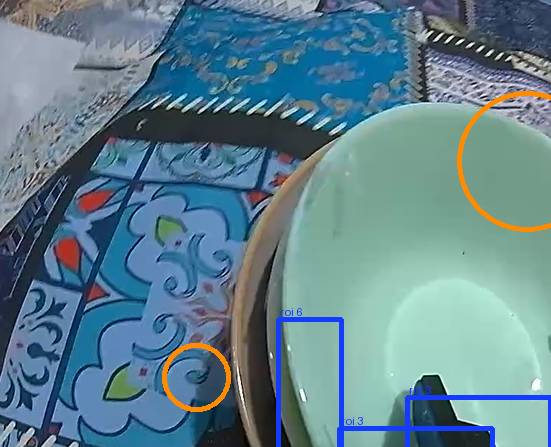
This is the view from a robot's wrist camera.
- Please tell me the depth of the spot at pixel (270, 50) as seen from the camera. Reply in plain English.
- Seen from the camera, the spot at pixel (270, 50) lies at a depth of 29.2 cm.
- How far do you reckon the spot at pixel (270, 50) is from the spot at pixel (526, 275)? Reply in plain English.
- The spot at pixel (270, 50) and the spot at pixel (526, 275) sit about 22.6 cm from each other.
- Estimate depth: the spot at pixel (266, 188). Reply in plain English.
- The spot at pixel (266, 188) sits 22.0 cm from the camera.
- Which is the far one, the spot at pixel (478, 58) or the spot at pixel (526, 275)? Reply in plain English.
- Of the spot at pixel (478, 58) and the spot at pixel (526, 275), the more remote from the camera is the spot at pixel (478, 58).
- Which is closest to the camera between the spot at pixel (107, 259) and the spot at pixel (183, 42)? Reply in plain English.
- In the comparison between the spot at pixel (107, 259) and the spot at pixel (183, 42), the closer to the camera is the spot at pixel (107, 259).
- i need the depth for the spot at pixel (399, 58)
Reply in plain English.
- The spot at pixel (399, 58) lies at roughly 32.1 cm from the camera.
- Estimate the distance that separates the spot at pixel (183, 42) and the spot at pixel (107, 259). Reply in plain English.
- distance from the spot at pixel (183, 42) to the spot at pixel (107, 259) is roughly 23.5 cm
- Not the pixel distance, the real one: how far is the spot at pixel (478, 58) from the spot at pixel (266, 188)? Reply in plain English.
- The 3D distance between the spot at pixel (478, 58) and the spot at pixel (266, 188) comes to 25.5 cm.
